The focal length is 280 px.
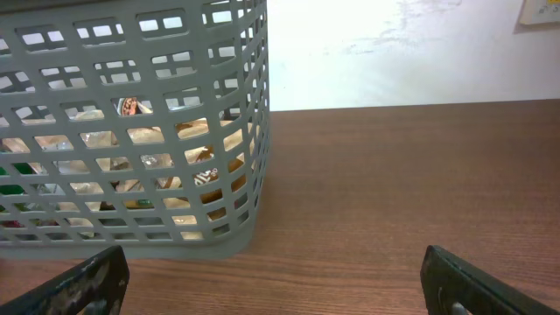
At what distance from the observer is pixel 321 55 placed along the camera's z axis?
0.561 meters

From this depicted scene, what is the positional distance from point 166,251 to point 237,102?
19.4 cm

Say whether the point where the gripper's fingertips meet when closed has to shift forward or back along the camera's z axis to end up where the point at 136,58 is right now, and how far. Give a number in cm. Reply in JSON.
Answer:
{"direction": "forward", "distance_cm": 7.8}

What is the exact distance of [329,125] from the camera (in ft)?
1.809

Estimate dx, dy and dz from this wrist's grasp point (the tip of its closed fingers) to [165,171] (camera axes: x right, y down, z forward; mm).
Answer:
(-90, -22, 133)

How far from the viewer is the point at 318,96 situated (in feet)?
1.999

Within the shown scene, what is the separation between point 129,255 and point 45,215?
0.259 meters

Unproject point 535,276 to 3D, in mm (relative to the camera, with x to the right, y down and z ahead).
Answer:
(234, 109, 256)

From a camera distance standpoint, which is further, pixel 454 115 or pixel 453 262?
pixel 454 115

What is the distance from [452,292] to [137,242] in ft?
0.990

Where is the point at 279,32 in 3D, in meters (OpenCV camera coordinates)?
(0.004, -0.239, 0.548)

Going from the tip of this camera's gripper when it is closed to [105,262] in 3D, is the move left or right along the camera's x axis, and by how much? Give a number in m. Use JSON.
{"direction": "left", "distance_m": 0.048}

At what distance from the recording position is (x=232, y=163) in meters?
0.259

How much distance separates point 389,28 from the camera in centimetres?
51.9

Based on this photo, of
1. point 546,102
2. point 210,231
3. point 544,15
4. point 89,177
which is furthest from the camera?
point 546,102

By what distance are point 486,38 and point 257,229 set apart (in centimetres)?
52.8

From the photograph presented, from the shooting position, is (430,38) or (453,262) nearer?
(453,262)

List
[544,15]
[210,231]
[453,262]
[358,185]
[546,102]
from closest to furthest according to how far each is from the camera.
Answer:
[453,262], [210,231], [358,185], [544,15], [546,102]

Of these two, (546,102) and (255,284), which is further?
(546,102)

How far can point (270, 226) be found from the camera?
1.131 ft

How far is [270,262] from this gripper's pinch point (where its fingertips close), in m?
0.220

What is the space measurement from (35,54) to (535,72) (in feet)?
2.401

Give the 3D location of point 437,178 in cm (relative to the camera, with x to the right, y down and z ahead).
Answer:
(21.8, 2.9, 38.6)

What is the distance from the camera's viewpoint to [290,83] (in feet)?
1.973

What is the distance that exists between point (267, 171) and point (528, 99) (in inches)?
21.32

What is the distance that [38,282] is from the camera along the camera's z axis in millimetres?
309

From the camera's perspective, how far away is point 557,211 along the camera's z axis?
316 mm
